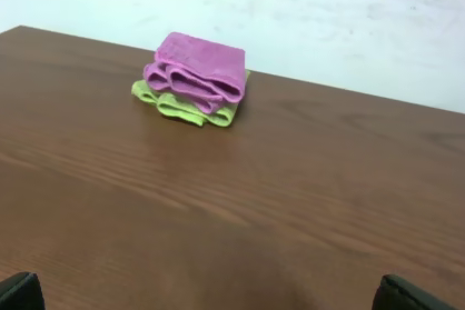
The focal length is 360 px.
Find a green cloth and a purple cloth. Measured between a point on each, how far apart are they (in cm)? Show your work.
Green cloth: at (171, 105), depth ≈ 44.7 cm
Purple cloth: at (196, 70), depth ≈ 43.1 cm
Gap across the image ≈ 4.9 cm
Depth gap = 44.7 - 43.1 = 1.6 cm
Total distance = sqrt(gap across the image^2 + depth gap^2) = sqrt(4.9^2 + 1.6^2) = 5.2 cm
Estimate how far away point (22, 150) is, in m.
0.39
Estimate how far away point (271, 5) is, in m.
0.58
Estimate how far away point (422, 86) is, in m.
0.57
